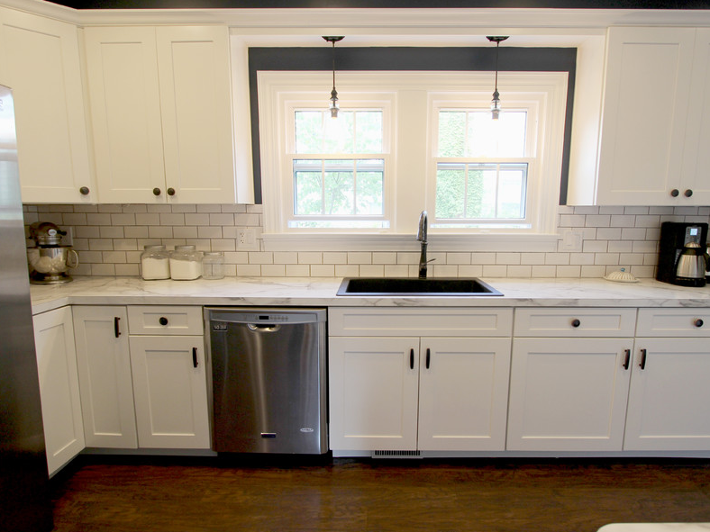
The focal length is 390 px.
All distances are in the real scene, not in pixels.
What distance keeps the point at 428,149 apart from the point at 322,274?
1053mm

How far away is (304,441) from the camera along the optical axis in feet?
6.69

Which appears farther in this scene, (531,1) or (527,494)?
(531,1)

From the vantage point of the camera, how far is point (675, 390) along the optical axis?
6.45 feet

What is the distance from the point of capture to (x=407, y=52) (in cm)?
241

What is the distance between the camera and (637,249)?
8.12 feet

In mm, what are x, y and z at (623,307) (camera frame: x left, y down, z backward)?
(-1361, 210, -1922)

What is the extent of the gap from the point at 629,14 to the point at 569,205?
3.38 ft

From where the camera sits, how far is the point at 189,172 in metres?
2.24

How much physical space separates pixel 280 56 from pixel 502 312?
2.00 m

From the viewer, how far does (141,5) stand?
90.9 inches

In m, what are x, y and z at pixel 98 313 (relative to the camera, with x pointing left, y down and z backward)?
(1.30, 0.24, -2.03)

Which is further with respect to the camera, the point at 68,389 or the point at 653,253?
the point at 653,253

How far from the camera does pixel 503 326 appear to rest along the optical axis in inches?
77.0

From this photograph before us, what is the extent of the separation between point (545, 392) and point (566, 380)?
4.9 inches

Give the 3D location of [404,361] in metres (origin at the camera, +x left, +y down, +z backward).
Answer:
(-0.26, 0.49, -2.00)

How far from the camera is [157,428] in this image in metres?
2.10

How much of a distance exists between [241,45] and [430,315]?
1891 mm

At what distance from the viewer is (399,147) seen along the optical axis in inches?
98.0

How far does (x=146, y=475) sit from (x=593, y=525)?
7.11ft

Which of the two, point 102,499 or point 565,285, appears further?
point 565,285
